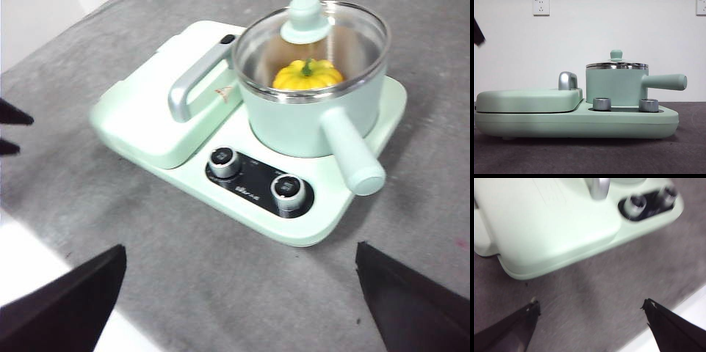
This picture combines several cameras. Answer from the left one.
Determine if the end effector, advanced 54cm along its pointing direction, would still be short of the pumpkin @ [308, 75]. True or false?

False

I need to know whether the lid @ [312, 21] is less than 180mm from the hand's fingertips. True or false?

False

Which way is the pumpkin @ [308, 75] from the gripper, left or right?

Right

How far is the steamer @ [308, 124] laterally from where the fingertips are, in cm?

Right by 6.5cm

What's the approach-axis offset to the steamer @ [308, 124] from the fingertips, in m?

0.216m

